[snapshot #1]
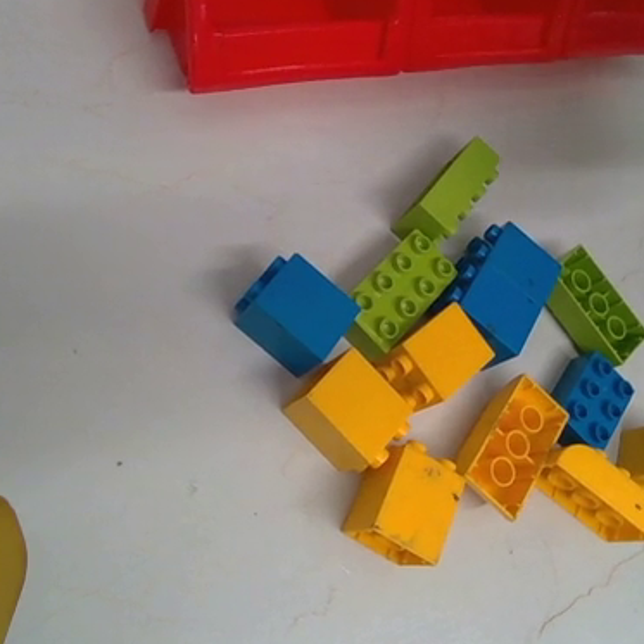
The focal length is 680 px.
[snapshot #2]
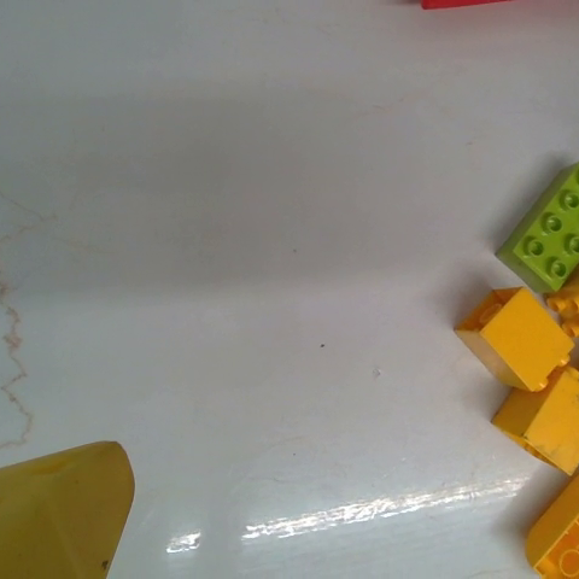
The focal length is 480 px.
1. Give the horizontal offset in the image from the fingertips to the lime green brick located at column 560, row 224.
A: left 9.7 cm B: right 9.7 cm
B
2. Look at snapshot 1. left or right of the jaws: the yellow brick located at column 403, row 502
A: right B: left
A
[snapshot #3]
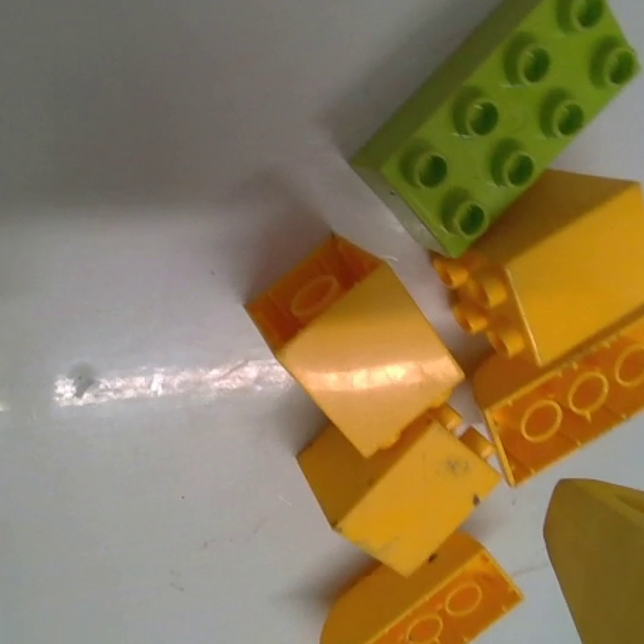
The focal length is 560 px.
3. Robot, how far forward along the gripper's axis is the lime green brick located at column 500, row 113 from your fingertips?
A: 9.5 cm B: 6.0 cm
B
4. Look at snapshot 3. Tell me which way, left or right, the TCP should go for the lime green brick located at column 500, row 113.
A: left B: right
B
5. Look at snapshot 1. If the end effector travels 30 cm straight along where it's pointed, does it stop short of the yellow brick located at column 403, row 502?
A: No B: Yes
A
